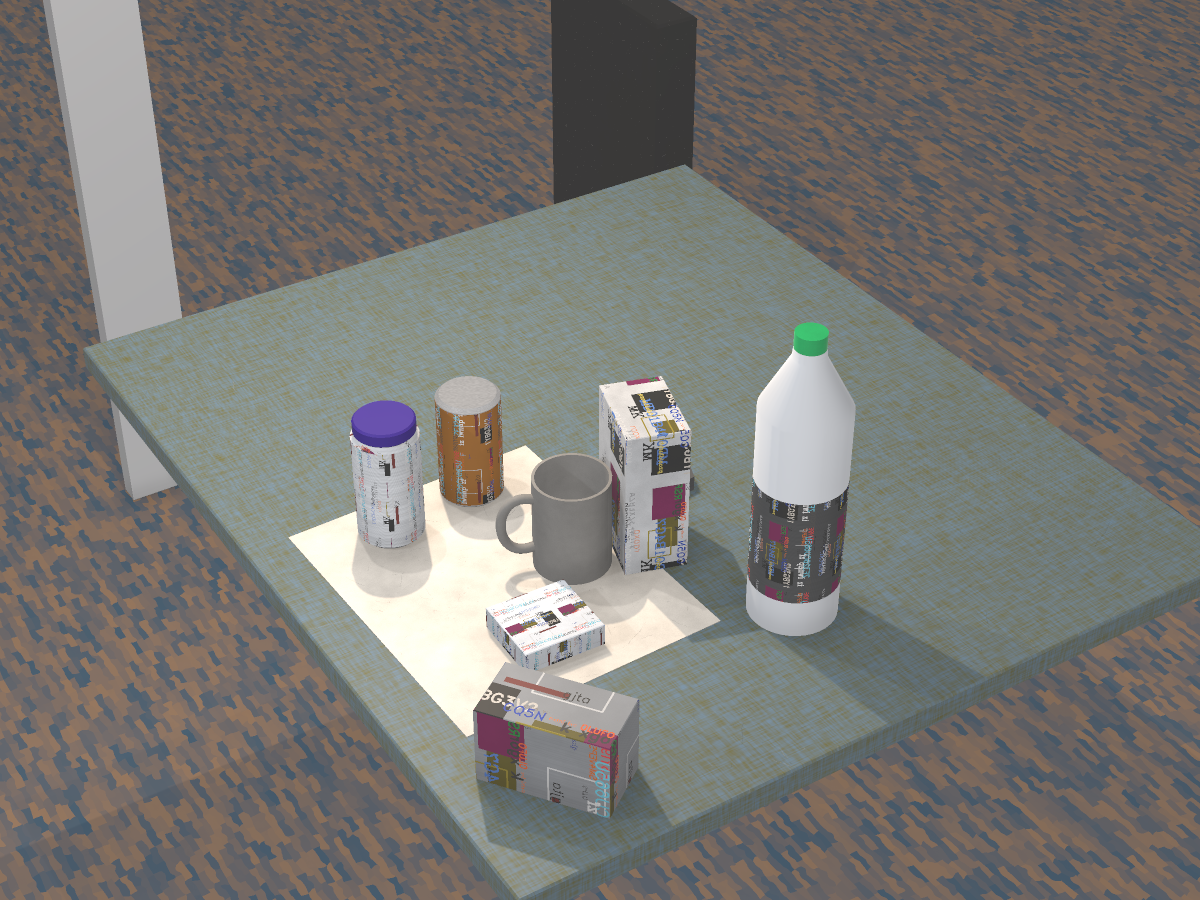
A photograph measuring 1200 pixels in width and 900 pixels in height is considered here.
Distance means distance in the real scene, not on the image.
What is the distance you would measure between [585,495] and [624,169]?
127.3 centimetres

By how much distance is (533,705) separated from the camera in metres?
1.722

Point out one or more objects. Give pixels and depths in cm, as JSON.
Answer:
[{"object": "box", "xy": [545, 626], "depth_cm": 189.1}, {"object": "jar", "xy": [387, 474], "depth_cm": 196.3}]

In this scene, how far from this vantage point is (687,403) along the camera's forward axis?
7.321 ft

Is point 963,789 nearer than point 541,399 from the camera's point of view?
No

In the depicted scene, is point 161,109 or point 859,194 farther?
point 161,109

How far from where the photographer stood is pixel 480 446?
6.667ft

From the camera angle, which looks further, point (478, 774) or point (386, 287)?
point (386, 287)

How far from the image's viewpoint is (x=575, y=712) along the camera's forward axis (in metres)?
1.715

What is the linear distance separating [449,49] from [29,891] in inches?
110.47

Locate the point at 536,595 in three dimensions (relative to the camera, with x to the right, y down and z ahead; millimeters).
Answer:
(-60, 138, 1927)

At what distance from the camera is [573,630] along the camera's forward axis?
188.6 cm

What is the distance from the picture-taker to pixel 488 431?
2.027 m

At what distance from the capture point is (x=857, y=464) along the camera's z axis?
2.140 meters

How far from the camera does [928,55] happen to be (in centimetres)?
508.3

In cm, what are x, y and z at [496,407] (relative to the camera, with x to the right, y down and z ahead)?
(-10.3, -4.2, 202.3)

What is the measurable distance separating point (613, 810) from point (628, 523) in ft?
1.062

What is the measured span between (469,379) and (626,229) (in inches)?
21.97
